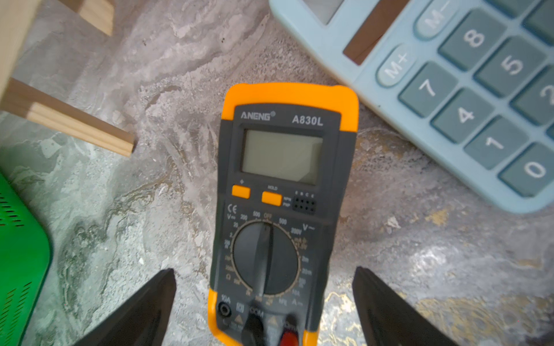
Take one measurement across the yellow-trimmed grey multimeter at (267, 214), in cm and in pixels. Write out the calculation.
Physical size: about 6.5 cm
Endpoints: (216, 211), (337, 219)
Apparent size = sqrt((337 - 216)^2 + (219 - 211)^2) = 121 px
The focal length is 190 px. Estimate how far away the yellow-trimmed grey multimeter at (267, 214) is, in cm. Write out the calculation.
Depth = focal length * physical size / apparent size = 190 * 6.5 / 121 = 10.2 cm
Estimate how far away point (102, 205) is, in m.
0.191
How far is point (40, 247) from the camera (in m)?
0.207
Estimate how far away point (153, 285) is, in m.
0.075
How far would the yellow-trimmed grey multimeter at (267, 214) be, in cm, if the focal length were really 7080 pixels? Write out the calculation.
Depth = focal length * physical size / apparent size = 7080 * 6.5 / 121 = 380.3 cm
